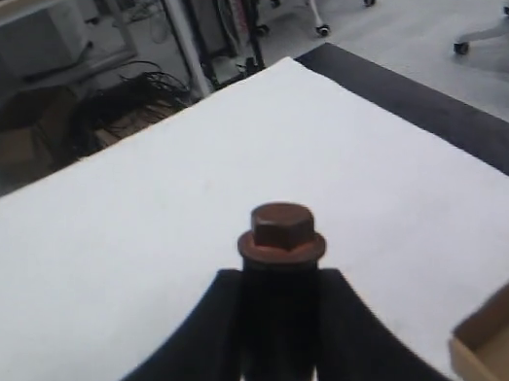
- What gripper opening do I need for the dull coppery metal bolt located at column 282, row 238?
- 18 mm
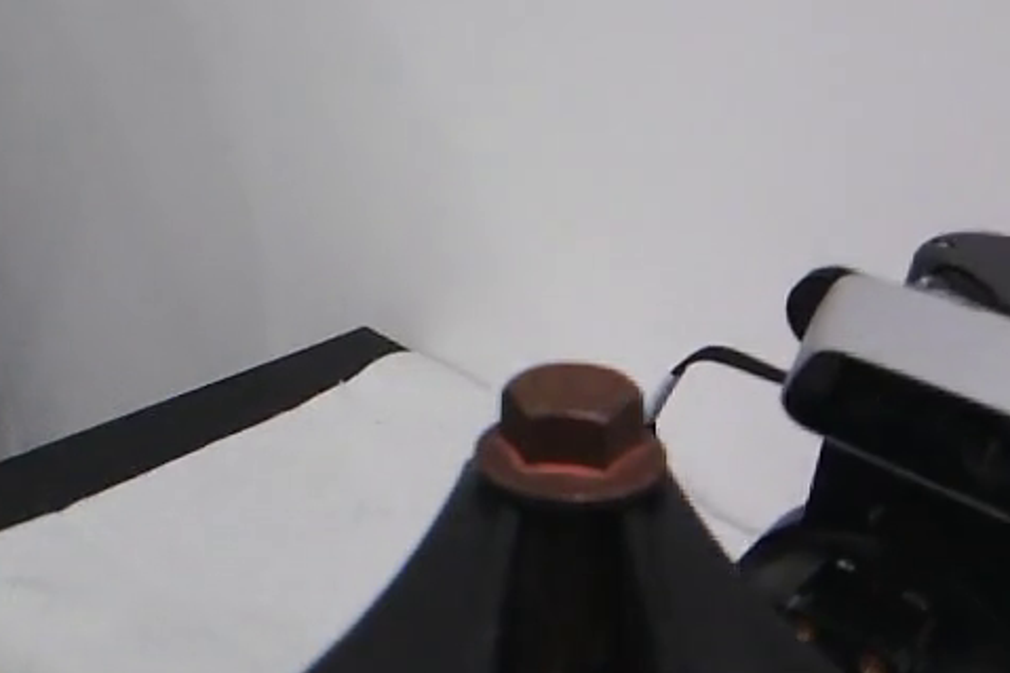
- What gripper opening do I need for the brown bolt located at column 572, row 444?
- 18 mm
